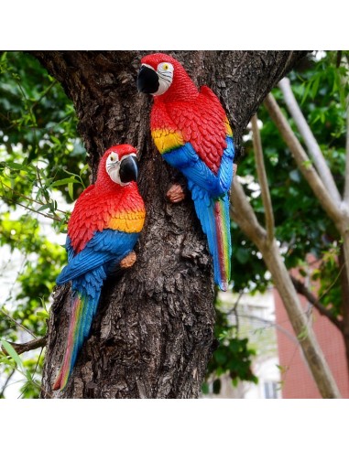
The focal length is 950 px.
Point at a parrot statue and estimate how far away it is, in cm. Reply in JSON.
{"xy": [99, 242], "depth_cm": 111.8}
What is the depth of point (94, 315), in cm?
110.4
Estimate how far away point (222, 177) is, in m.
1.158
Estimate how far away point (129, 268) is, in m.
1.122
